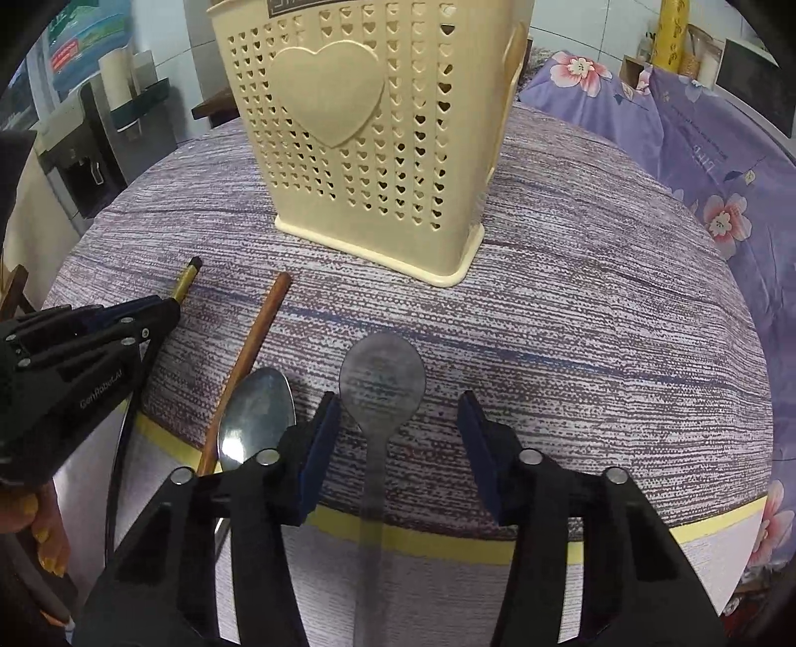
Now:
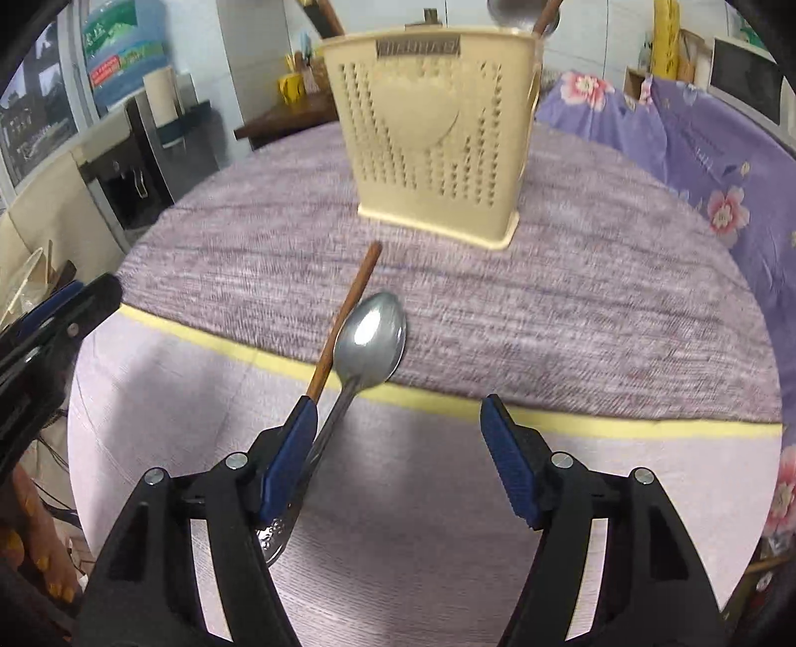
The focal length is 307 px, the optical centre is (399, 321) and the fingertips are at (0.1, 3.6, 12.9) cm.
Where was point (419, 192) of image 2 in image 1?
[340, 204]
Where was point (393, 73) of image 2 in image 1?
[290, 38]
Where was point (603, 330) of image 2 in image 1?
[581, 413]
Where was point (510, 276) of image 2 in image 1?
[460, 329]
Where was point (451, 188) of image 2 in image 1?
[380, 201]
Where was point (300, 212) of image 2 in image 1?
[214, 222]
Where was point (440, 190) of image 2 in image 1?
[365, 203]
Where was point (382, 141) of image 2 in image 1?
[287, 135]
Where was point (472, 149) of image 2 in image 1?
[406, 146]
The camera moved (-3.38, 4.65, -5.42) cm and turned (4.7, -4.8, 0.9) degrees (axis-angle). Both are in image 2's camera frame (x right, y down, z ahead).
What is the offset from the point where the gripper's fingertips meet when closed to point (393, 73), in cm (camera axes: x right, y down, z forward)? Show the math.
Match in image 1: (290, 38)
Lens distortion: too large to triangulate
Estimated depth ≈ 14.1 cm
Right of the camera ≈ -0.4 cm
Down from the camera ≈ -15.0 cm
From the fingertips = (right, down, depth) − fingertips = (-0.4, -15.0, 14.1) − (0.1, 3.6, 12.9) = (-0.5, -18.6, 1.2) cm
If I closed now, would that point be between the fingertips? no
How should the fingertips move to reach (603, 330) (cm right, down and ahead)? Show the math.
Match in image 1: (581, 413)
Lens distortion: too large to triangulate
Estimated depth ≈ 16.4 cm
Right of the camera ≈ 13.0 cm
Down from the camera ≈ 0.6 cm
From the fingertips = (right, down, depth) − fingertips = (13.0, 0.6, 16.4) − (0.1, 3.6, 12.9) = (12.9, -3.0, 3.5) cm
If I closed now, would that point be between the fingertips? no
